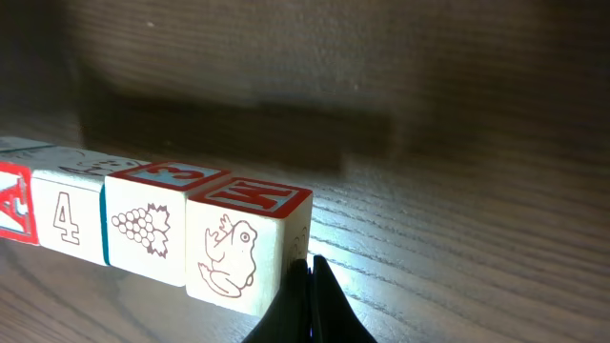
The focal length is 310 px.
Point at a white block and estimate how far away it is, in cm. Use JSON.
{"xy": [249, 217], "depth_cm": 7.9}
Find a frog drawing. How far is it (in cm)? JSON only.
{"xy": [227, 271], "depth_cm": 8.3}
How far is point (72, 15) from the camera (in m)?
0.161
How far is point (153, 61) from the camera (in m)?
0.153
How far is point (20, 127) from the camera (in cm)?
18.3
